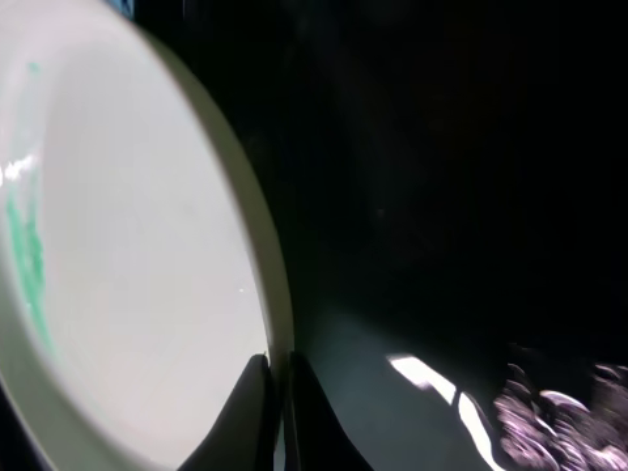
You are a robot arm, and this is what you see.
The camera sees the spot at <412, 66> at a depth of 3.8 in.
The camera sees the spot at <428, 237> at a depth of 4.0 in.
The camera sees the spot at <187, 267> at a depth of 5.3 in.
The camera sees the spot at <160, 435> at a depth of 6.2 in.
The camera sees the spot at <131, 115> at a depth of 5.3 in.
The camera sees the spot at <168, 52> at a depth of 5.0 in.
